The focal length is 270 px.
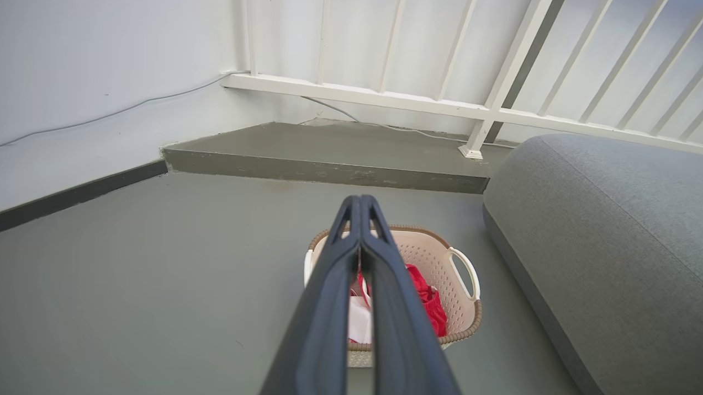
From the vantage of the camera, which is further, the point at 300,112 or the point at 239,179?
the point at 300,112

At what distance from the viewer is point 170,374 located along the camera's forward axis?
0.426 m

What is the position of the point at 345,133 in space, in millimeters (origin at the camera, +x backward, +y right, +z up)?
(-1009, -21, 242)

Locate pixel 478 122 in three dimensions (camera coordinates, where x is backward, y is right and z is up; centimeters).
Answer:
(-96.2, 45.9, 27.2)

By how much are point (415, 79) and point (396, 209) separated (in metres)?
0.574

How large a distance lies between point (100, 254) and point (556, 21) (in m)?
1.525

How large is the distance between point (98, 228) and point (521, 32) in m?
1.253

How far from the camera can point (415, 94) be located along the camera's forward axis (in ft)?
3.560

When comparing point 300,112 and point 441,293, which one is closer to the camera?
point 441,293

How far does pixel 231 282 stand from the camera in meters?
0.563

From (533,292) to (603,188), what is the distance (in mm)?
246

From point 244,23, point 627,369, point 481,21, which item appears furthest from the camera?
point 481,21

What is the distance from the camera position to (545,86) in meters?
1.048

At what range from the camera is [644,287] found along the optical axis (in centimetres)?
36.6

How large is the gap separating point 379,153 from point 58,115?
2.699 ft

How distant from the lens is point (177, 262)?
576mm

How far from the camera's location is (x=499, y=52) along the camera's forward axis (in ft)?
3.324

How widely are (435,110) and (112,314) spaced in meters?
0.967

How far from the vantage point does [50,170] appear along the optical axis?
0.572 metres

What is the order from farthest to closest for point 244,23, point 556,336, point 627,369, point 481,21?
point 481,21 > point 244,23 > point 556,336 > point 627,369

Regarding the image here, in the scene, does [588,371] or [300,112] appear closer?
[588,371]

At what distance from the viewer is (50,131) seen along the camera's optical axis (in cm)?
53.4

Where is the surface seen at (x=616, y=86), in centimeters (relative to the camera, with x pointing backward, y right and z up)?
(-91.7, 95.5, 39.9)
